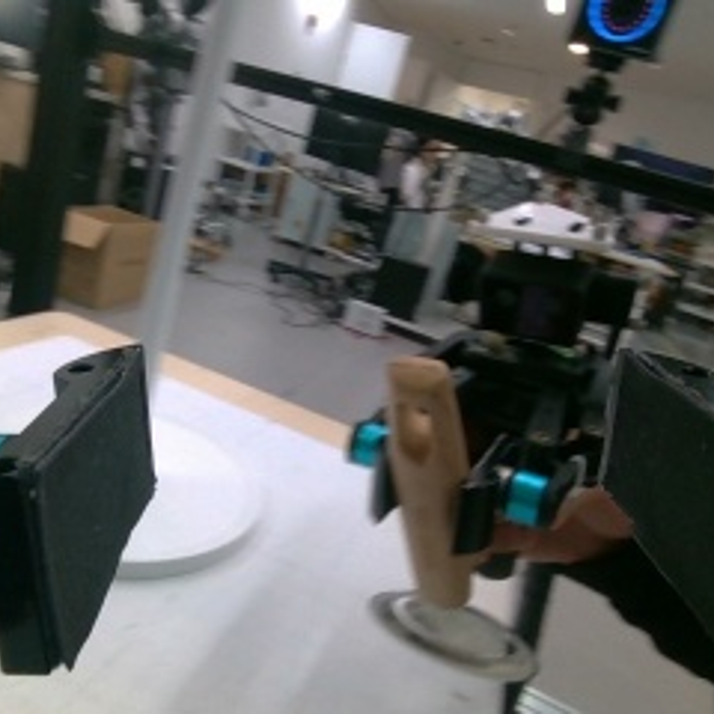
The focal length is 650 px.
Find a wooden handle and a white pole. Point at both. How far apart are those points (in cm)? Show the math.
Wooden handle: pixel (423, 415), depth: about 16.5 cm
White pole: pixel (212, 66), depth: about 36.9 cm
Offset in the image plane: about 20.0 cm
Depth offset = 36.9 - 16.5 = 20.4 cm
Straight-line distance = sqrt(offset in the image plane^2 + depth offset^2) = sqrt(20.0^2 + 20.4^2) = 28.6 cm
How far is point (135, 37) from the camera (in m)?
1.218
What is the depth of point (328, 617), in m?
0.393
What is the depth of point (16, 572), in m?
0.065
